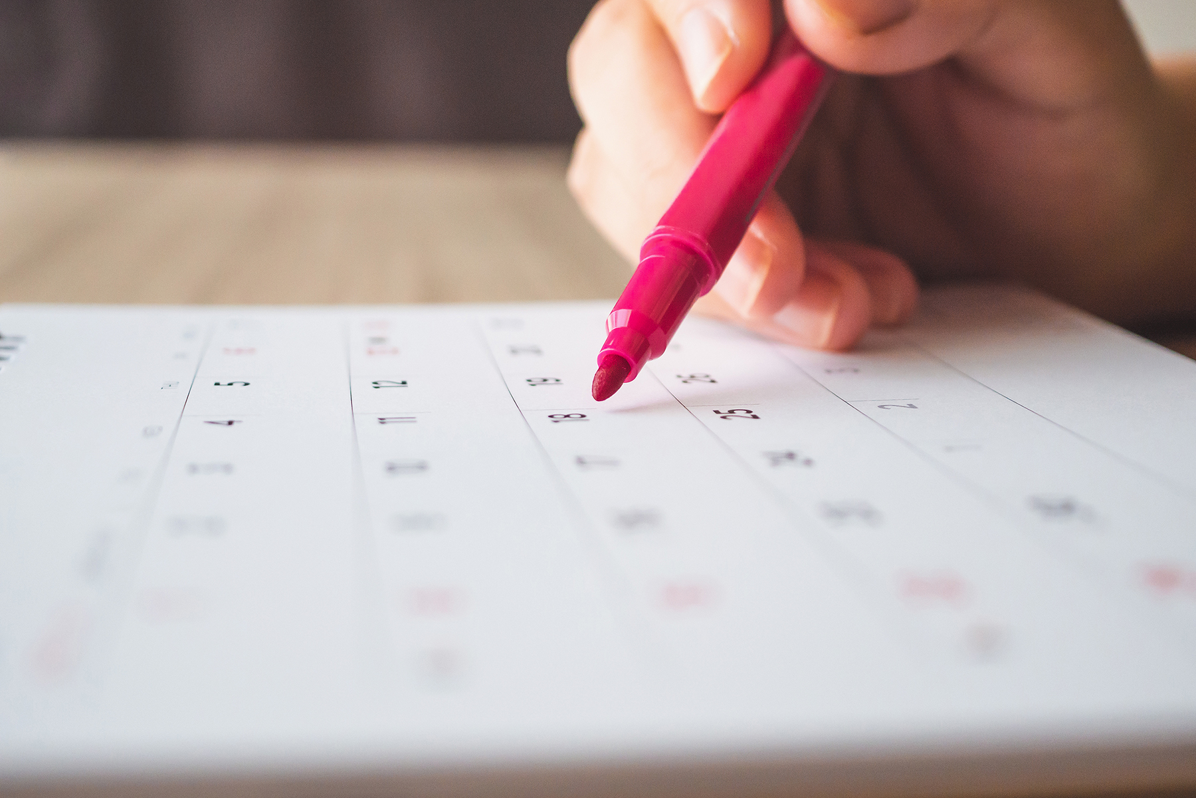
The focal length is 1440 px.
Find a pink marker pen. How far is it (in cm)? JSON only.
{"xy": [711, 209], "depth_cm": 22.3}
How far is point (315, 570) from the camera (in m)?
0.167
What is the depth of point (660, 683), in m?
0.152
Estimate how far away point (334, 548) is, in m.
0.171
